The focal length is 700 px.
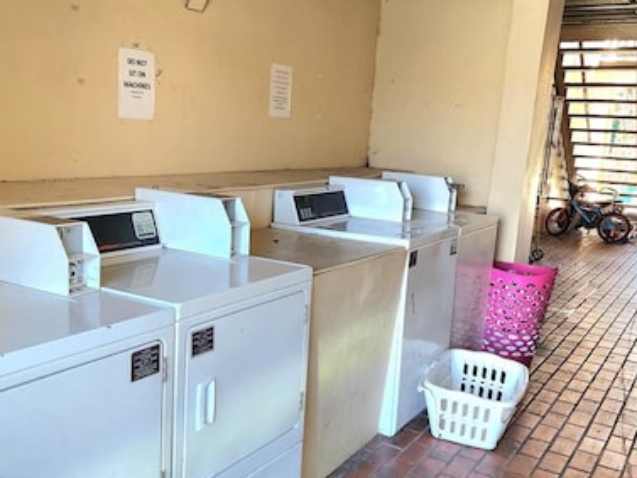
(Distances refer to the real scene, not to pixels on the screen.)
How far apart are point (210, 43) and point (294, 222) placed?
3.03ft

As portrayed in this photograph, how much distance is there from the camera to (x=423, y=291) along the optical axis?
318 cm

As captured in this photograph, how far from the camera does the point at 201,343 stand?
177 centimetres

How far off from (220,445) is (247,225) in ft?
2.42

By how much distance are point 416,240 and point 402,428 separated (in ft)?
2.87

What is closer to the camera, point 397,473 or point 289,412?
point 289,412

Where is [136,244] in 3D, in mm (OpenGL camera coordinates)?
(-590, -16, -2237)

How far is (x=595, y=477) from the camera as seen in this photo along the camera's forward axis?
2.90 meters

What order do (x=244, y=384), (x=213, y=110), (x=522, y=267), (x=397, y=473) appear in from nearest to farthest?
(x=244, y=384) → (x=397, y=473) → (x=213, y=110) → (x=522, y=267)

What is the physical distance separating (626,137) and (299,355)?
28.0 ft

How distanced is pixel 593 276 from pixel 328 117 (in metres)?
4.09

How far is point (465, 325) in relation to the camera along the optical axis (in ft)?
12.4

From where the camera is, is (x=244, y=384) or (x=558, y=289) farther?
(x=558, y=289)

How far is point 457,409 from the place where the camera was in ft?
10.1

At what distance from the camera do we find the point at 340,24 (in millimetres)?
4215

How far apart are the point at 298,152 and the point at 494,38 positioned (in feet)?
4.49

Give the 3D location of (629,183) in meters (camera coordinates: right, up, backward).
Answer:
(4.56, 0.82, -10.56)

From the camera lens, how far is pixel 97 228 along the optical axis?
6.97 ft

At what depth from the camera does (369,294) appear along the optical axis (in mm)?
2720

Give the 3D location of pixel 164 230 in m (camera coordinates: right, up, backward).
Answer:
(-0.52, 0.03, -2.35)

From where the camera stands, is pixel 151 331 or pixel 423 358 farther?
pixel 423 358

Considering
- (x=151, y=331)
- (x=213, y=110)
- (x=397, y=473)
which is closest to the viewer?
(x=151, y=331)

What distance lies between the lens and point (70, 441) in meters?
1.43
